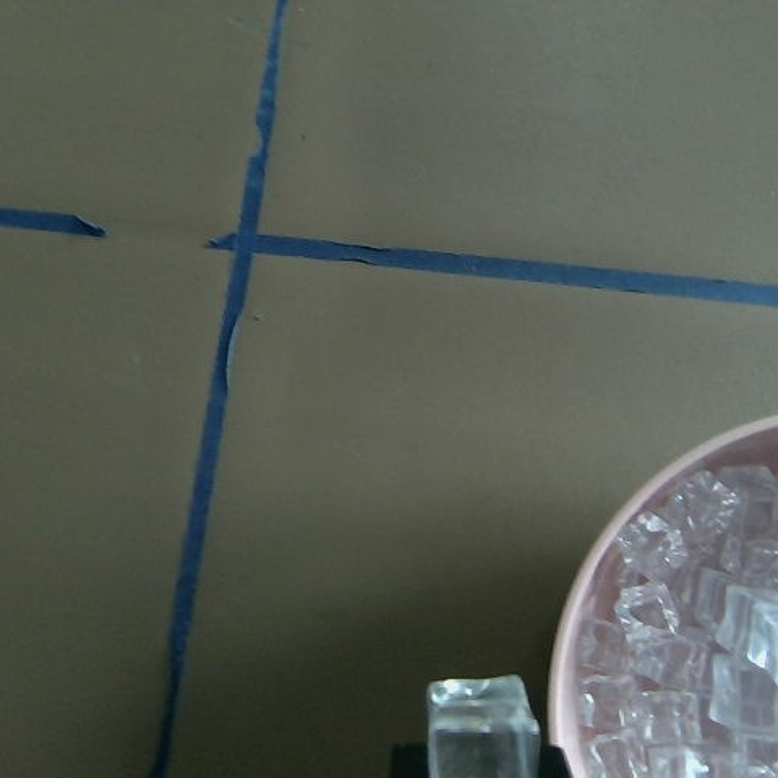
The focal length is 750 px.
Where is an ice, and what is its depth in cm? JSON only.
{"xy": [485, 736], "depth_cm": 14.2}
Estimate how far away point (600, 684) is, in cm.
29.0
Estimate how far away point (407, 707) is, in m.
0.340
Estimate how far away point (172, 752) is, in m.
0.347
